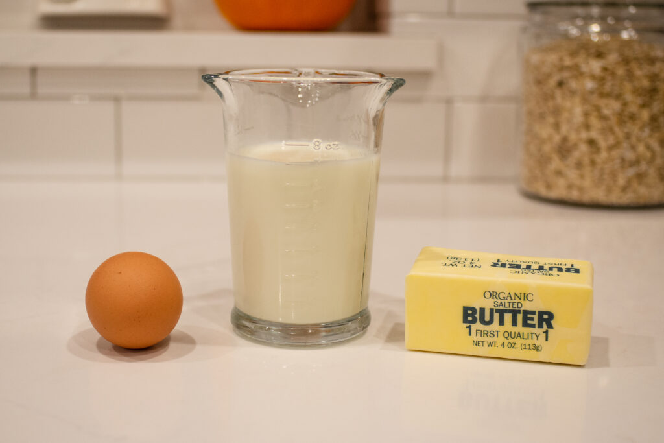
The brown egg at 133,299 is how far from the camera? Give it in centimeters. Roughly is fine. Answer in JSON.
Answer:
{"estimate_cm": 47}
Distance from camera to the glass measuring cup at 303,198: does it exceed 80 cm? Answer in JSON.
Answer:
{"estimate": false}
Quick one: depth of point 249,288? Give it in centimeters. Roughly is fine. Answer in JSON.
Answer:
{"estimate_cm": 50}
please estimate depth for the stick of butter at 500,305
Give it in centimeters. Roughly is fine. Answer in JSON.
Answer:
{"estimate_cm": 48}
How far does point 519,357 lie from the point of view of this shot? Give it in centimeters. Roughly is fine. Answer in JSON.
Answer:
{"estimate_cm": 49}
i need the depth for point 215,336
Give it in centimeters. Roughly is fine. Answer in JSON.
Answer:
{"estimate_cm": 51}
